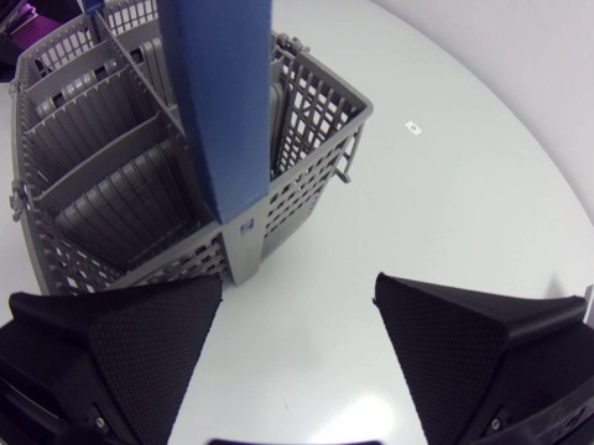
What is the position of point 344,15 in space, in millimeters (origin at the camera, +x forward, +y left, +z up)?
(380, -80, 353)

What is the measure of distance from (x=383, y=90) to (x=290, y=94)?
20.6cm

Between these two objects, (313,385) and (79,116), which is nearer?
(79,116)

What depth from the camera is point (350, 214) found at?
0.743ft

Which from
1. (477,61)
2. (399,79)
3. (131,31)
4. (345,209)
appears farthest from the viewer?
(477,61)

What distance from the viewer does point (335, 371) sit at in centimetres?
17.6

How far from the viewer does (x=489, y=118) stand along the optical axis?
0.331m

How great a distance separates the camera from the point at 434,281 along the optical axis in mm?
214

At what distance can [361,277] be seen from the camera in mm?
206

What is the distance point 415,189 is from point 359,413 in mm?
200

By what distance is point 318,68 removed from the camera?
124mm

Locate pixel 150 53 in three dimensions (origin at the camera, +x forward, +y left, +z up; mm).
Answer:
(143, 98, 110)

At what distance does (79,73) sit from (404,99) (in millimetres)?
331

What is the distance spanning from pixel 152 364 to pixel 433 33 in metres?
0.606

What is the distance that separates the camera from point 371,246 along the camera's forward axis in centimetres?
21.8

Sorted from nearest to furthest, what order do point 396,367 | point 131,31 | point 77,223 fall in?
point 77,223, point 131,31, point 396,367

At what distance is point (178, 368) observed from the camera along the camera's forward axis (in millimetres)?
68

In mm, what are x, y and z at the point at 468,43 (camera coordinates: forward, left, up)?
(364, -313, 322)

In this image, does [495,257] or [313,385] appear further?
[495,257]

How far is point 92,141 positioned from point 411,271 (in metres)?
0.250

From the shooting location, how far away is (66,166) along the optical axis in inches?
5.06

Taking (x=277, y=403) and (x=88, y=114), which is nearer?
(x=88, y=114)

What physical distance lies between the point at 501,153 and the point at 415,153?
162mm
